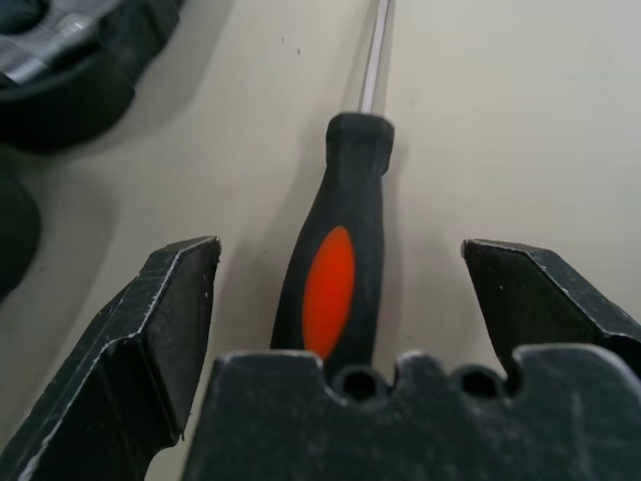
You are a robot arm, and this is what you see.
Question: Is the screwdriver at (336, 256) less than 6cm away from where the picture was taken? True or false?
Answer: false

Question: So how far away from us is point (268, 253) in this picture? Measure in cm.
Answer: 11.9cm

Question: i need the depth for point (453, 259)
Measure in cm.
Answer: 11.5cm

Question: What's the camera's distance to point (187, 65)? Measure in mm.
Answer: 156mm

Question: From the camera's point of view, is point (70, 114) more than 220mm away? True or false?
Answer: false

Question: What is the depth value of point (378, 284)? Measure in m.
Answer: 0.101m

